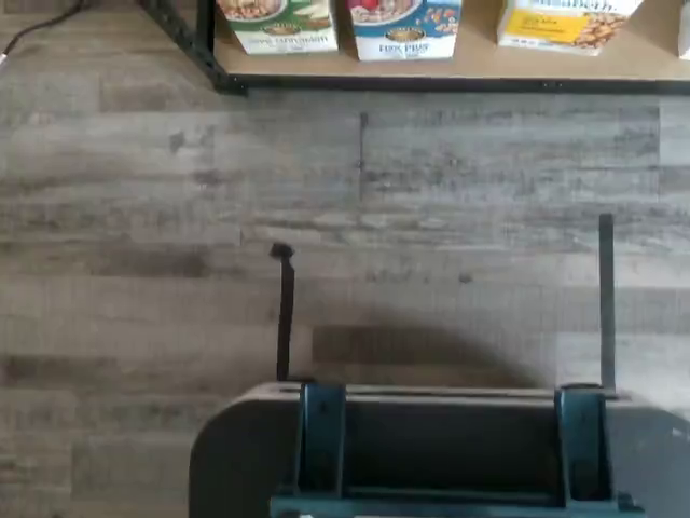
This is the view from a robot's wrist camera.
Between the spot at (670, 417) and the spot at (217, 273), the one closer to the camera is the spot at (670, 417).
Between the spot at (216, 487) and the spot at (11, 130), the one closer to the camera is the spot at (216, 487).
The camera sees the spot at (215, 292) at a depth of 98 cm.
